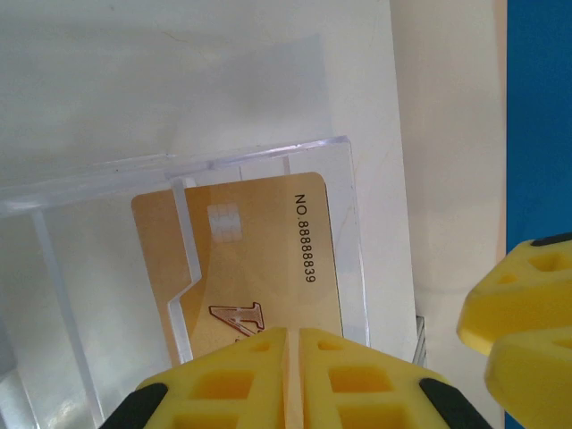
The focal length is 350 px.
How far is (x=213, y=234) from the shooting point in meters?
0.089

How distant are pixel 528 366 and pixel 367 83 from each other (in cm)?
32.4

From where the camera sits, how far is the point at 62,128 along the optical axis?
0.099 metres

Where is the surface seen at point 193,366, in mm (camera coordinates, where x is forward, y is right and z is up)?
(70, -19, -30)

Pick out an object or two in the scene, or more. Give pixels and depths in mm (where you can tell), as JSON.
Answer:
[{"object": "tan credit card", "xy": [260, 259], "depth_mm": 90}, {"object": "clear plastic box", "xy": [357, 224]}]

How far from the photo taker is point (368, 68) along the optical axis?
35.3cm

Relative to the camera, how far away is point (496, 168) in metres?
0.482

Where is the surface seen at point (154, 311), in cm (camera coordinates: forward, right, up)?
(12.6, -4.7, -3.5)

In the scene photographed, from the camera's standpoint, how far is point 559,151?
17.50 inches

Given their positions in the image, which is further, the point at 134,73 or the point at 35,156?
the point at 134,73

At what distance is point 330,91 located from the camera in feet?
0.869

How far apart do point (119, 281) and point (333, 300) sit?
70mm

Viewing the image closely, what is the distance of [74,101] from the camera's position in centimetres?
10.2

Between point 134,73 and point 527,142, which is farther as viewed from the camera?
point 527,142

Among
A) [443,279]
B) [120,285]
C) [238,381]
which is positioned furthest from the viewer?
[443,279]

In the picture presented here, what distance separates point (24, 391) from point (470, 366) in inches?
26.82

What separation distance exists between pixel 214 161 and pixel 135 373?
0.087 meters

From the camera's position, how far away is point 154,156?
12.6 centimetres
